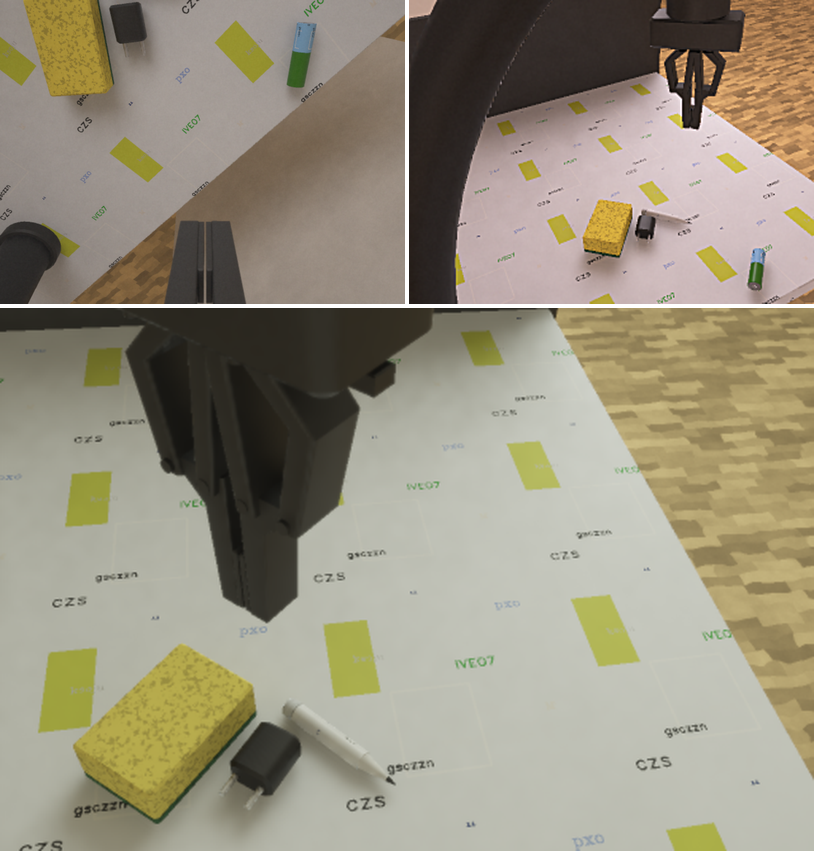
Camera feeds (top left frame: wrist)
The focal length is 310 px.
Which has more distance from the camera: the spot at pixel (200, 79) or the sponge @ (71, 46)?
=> The spot at pixel (200, 79) is the farther one.
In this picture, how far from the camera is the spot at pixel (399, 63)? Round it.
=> That's 78 centimeters.
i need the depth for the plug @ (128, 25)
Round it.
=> The camera is 33 centimeters from the plug @ (128, 25).
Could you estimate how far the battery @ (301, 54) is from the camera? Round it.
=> It's about 35 centimeters away.
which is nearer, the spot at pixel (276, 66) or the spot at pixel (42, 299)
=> The spot at pixel (276, 66), it seems.
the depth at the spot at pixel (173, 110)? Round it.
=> Close to 40 centimeters.
